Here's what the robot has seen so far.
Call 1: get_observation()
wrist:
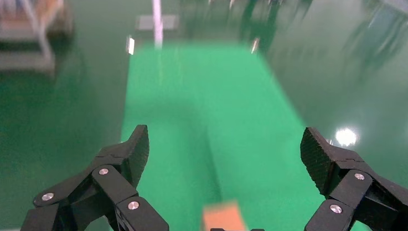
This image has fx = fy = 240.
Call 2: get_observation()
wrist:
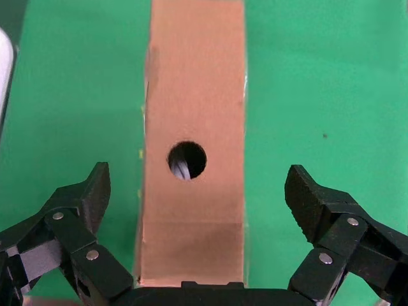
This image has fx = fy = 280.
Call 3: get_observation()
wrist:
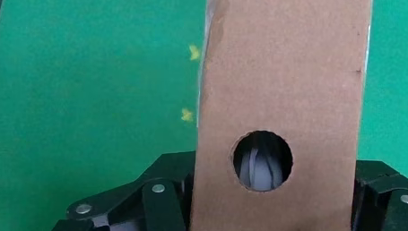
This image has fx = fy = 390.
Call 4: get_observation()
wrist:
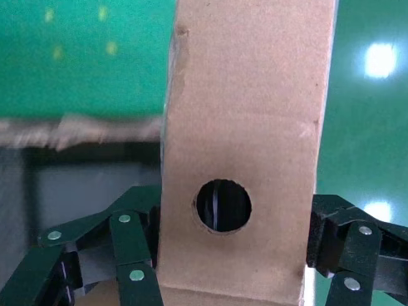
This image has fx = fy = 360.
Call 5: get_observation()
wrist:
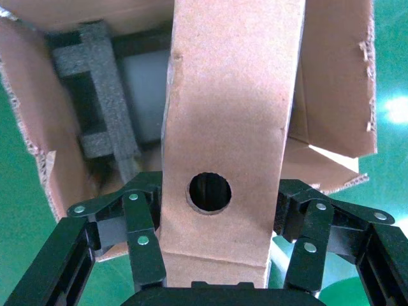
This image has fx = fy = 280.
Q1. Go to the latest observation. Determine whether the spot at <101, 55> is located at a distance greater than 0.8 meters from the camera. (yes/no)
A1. no

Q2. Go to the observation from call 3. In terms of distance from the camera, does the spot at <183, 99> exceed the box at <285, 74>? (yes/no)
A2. yes

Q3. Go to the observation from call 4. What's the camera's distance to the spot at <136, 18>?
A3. 0.540 meters.

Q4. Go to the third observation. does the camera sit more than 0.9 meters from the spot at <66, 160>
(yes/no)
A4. no

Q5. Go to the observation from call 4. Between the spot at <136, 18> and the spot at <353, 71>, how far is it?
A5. Roughly 0.367 meters.

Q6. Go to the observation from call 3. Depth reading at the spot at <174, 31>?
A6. Roughly 0.382 meters from the viewpoint.

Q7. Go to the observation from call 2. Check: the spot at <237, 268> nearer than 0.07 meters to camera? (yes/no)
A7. no

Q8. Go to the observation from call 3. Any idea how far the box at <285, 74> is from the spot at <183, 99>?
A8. ~0.262 meters

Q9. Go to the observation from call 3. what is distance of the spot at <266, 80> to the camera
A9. The depth is 0.121 meters.

